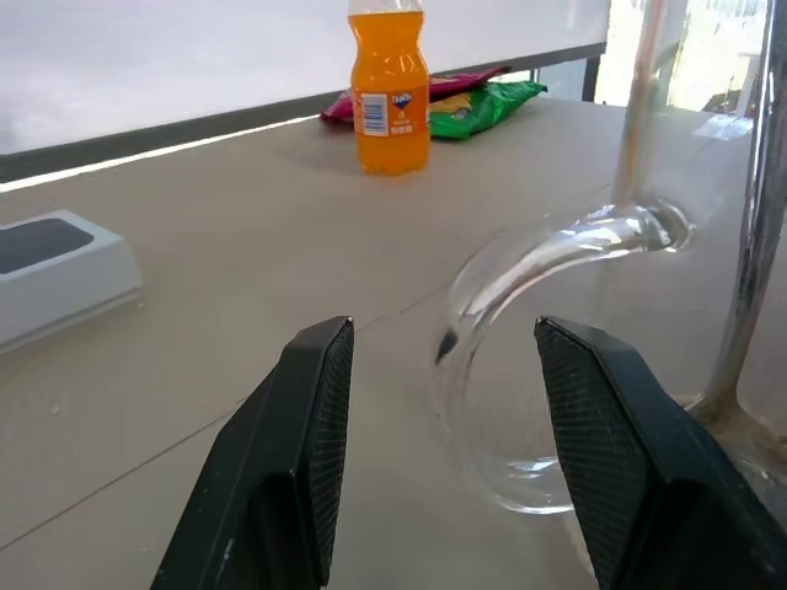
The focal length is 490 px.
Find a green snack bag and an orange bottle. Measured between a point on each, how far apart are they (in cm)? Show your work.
Green snack bag: at (460, 116), depth ~ 51.0 cm
Orange bottle: at (389, 73), depth ~ 37.7 cm
Difference across the image ~ 7.5 cm
Depth difference = 51.0 - 37.7 = 13.3 cm
Distance = sqrt(difference across the image**2 + depth difference**2) = sqrt(7.5**2 + 13.3**2) = 15.3 cm
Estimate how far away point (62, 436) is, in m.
0.175
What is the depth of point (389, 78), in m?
0.378
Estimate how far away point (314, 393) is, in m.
0.069
